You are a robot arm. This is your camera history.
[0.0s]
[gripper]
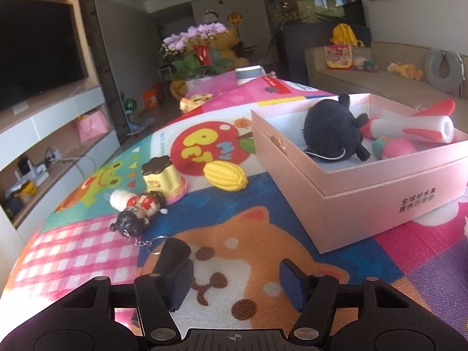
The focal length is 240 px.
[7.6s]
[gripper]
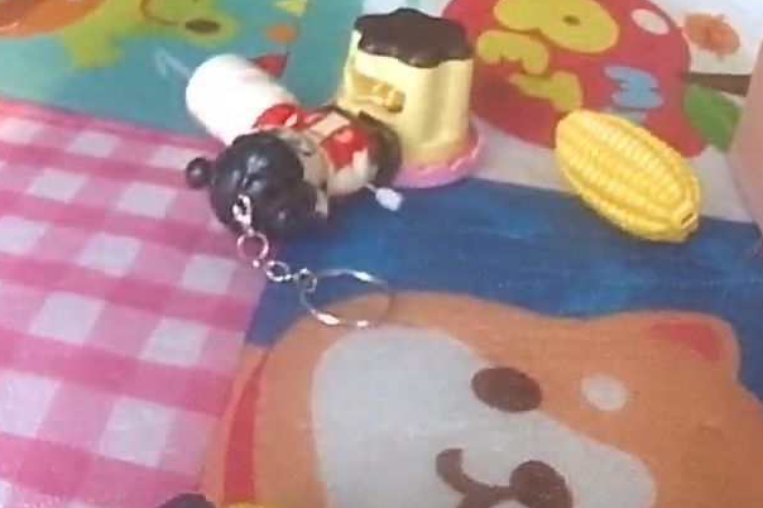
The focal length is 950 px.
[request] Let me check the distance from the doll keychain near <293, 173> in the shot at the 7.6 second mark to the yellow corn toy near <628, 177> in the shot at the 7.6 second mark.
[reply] Close to 100 mm.
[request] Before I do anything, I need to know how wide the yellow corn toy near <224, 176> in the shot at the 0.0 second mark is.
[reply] My estimate is 31 mm.
